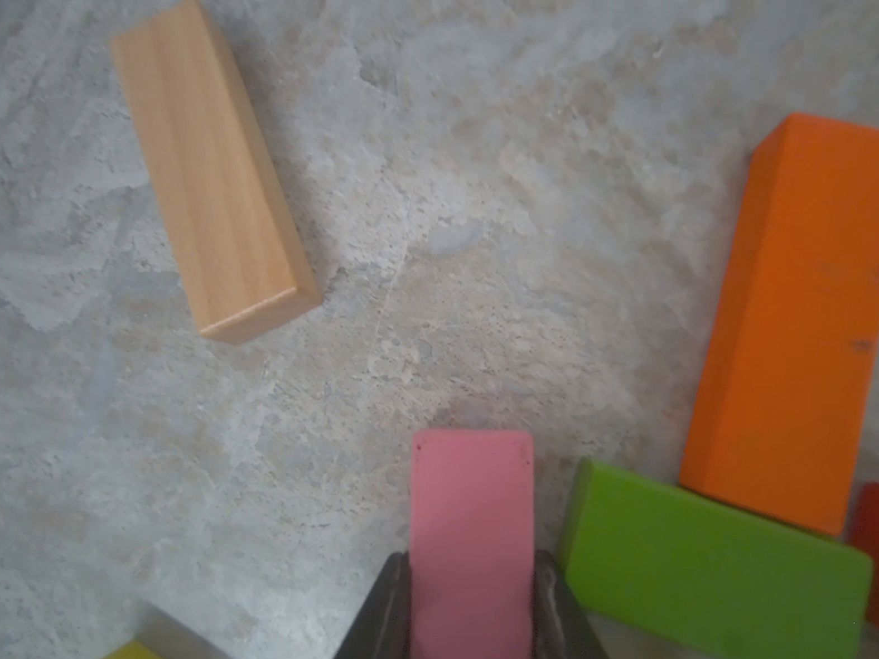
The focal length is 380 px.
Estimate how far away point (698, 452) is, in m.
0.092
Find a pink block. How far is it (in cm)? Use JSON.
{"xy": [471, 521], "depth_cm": 8.5}
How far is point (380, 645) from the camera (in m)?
0.066
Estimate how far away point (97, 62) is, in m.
0.131
